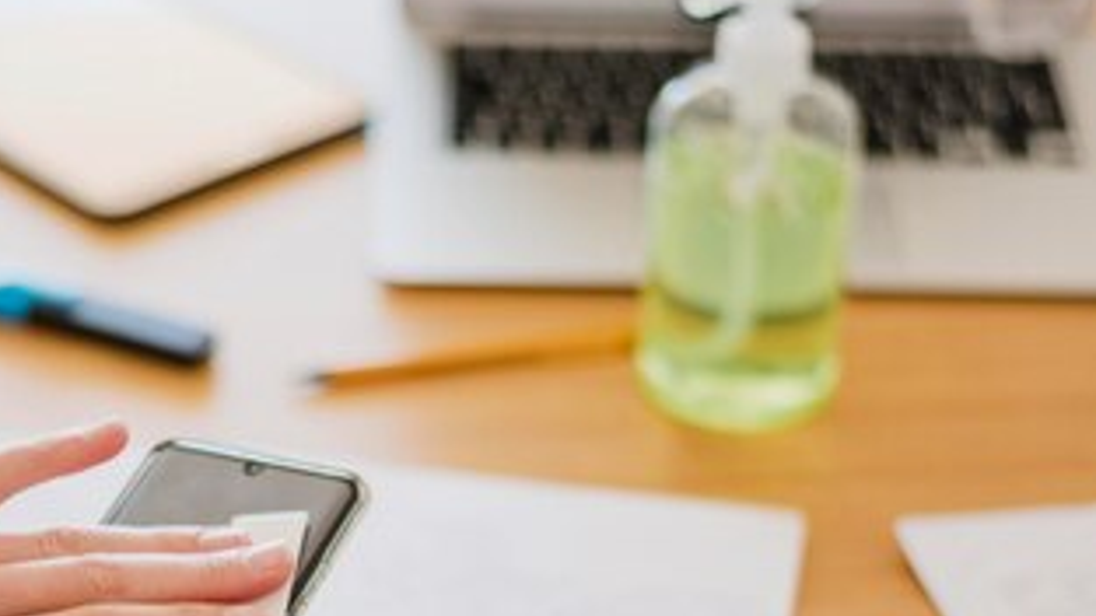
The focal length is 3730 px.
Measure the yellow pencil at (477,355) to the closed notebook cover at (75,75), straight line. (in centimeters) I'd say 25.5 centimeters.
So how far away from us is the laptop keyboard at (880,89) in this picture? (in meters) Roughly 1.532 meters from the viewpoint.
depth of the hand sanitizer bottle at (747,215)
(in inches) Roughly 53.9 inches.
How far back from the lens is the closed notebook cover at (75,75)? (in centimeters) About 156.3 centimeters from the camera.
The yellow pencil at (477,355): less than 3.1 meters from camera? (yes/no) yes
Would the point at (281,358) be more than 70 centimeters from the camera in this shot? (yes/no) yes
